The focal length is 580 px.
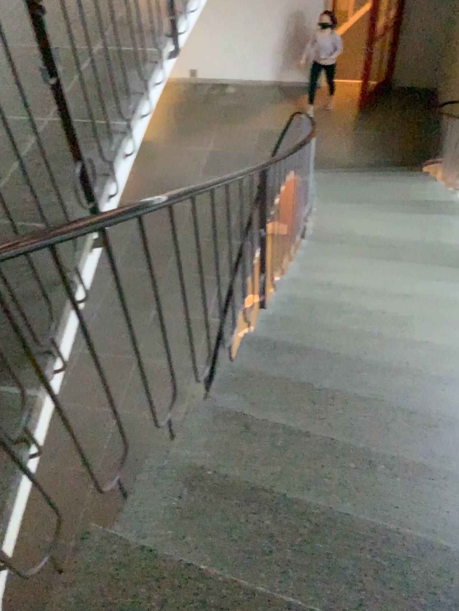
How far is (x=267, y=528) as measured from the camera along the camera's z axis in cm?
151

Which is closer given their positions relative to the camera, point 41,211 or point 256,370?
point 41,211

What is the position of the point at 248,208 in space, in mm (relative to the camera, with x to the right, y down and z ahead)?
(83, -419, 2482)

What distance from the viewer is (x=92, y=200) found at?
6.85 feet

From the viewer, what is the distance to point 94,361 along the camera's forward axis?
1.41 metres

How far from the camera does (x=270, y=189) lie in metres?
3.11

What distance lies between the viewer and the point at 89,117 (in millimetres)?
2481

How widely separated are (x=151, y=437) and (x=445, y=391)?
4.15 ft

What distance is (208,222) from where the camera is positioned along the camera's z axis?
189 centimetres

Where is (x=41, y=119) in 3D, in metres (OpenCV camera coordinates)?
(-0.80, -0.79, 2.42)

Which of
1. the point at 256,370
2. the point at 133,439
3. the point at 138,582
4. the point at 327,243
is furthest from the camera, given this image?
the point at 327,243

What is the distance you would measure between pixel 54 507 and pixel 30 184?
49.8 inches

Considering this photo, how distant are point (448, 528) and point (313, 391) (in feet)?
2.48

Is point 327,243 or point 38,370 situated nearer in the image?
point 38,370

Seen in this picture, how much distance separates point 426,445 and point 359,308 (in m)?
1.26

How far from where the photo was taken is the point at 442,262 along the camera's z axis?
13.4 ft

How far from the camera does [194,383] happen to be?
2074mm

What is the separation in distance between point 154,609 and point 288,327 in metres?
1.72

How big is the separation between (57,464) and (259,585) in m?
0.56

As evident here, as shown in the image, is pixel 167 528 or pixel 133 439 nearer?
pixel 167 528

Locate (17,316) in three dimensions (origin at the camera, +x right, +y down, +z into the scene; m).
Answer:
(-0.57, 0.03, 1.54)

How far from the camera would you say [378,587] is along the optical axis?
55.2 inches

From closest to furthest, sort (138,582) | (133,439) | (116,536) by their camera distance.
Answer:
(138,582) → (116,536) → (133,439)
